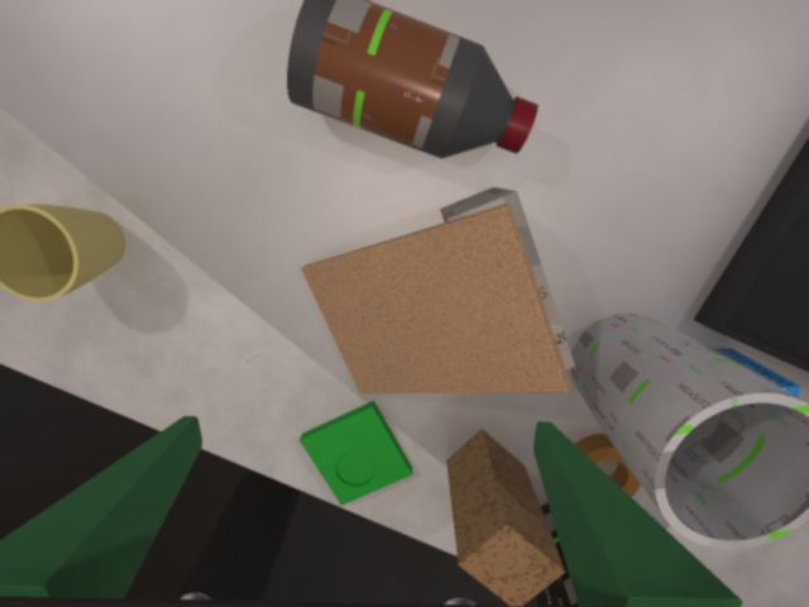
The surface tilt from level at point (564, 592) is 90°.
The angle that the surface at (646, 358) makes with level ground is 89°.
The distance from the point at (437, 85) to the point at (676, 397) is 200 millimeters.
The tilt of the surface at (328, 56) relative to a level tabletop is 10°.
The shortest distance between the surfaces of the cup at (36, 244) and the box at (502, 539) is 285 millimeters.
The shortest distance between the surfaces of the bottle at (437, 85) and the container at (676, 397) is 137 millimeters.
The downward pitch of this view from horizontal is 74°.
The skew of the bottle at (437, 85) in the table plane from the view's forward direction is 74°.
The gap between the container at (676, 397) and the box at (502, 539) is 70 millimeters.
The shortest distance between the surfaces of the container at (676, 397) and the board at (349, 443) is 145 millimeters.
